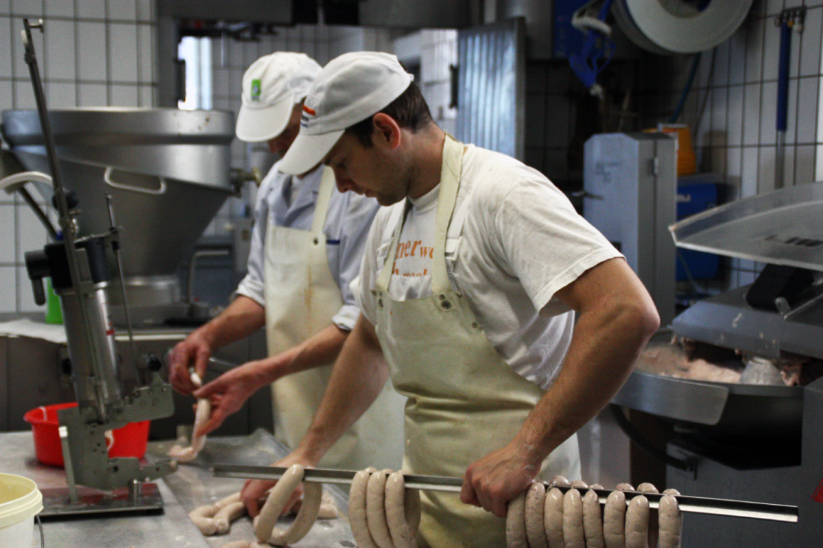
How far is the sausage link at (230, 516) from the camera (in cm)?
154.3
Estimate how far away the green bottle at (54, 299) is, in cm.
248.4
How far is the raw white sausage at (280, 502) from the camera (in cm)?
140.2
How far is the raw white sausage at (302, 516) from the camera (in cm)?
142.0
